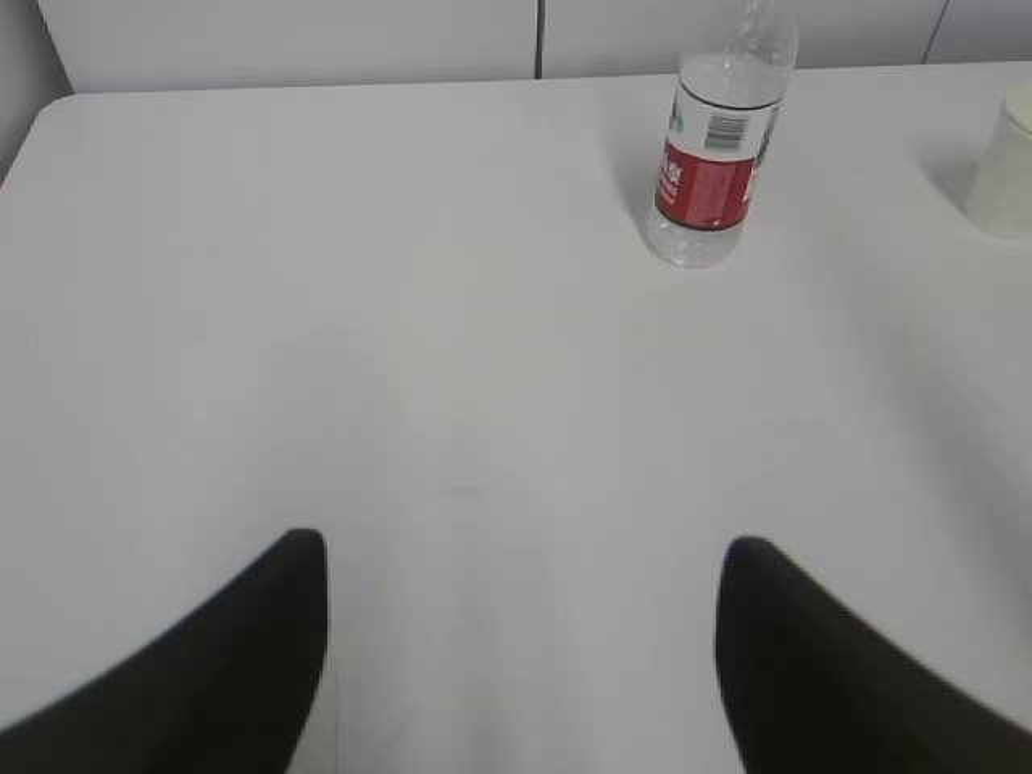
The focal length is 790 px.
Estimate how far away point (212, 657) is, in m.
0.083
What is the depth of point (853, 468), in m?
0.422
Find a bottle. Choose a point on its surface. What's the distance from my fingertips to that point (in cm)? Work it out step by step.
Where the fingertips would meet: at (531, 569), depth ≈ 12.0 cm
Bottle: at (732, 79), depth ≈ 44.1 cm
Forward = object depth - fingertip depth = 44.1 - 12.0 = 32.1 cm
Right of the fingertips ≈ 11.7 cm
Down from the fingertips ≈ -18.7 cm
Distance = sqrt(forward^2 + right^2 + down^2) = sqrt(32.1^2 + 11.7^2 + (-18.7)^2) = 38.9 cm
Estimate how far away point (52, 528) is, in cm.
38.6
